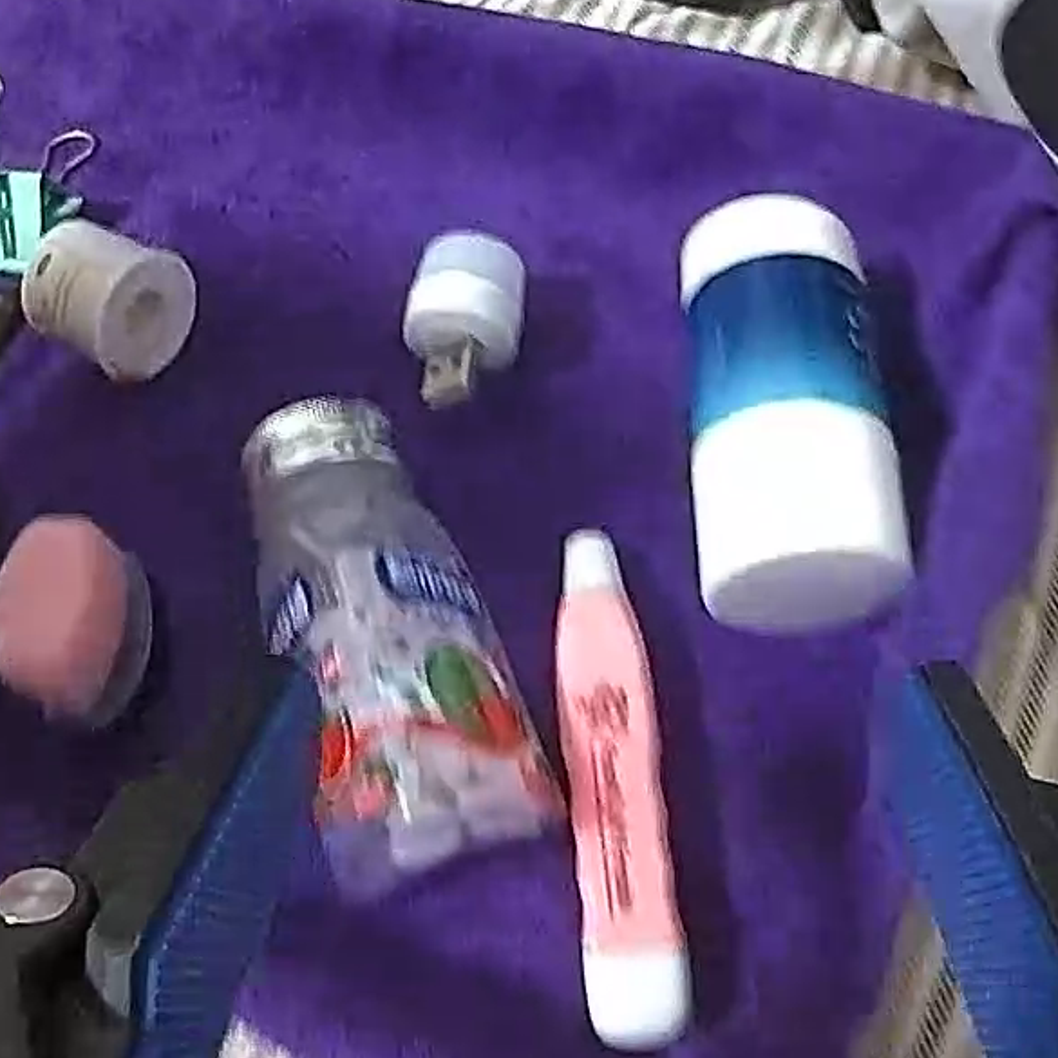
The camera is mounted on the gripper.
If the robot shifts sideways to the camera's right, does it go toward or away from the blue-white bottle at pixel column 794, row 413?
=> toward
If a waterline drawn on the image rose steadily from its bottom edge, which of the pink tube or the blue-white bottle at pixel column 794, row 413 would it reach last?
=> the blue-white bottle
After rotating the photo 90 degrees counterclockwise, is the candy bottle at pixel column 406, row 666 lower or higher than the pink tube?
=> lower
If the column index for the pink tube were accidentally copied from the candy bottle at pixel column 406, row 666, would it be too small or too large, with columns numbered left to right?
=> too small
